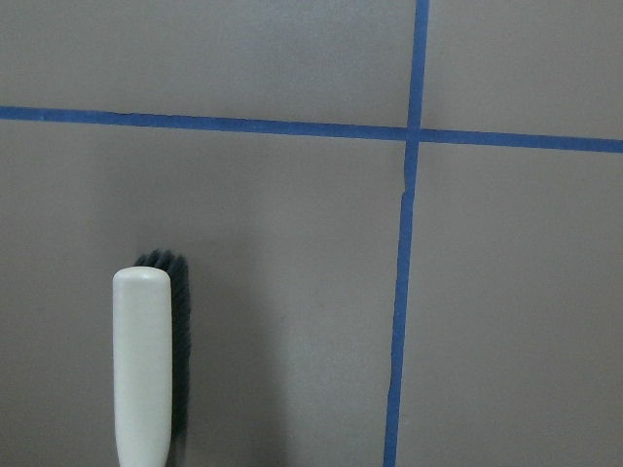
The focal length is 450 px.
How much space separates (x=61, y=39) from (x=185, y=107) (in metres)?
0.108

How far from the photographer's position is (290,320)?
36.2 centimetres

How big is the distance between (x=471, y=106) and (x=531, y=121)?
48mm

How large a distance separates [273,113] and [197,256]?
12.7 cm

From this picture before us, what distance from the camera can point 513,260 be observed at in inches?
14.03

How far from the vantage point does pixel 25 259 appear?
0.360m

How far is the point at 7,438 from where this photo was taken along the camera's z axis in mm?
371

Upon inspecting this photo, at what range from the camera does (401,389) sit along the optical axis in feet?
1.196

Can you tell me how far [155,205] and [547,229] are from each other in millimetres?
310

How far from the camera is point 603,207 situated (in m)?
0.353

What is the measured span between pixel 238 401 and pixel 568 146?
330 millimetres

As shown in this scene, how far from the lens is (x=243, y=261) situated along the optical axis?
358mm

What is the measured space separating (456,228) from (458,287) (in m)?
0.047

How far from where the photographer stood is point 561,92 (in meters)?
0.346

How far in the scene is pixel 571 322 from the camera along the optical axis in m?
0.360

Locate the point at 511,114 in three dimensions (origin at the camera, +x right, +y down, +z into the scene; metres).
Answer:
(0.154, -0.091, 0.348)

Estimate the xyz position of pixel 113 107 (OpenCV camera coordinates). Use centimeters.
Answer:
(-15.5, -9.7, 34.9)

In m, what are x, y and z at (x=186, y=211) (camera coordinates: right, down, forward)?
(-0.100, -0.016, 0.355)
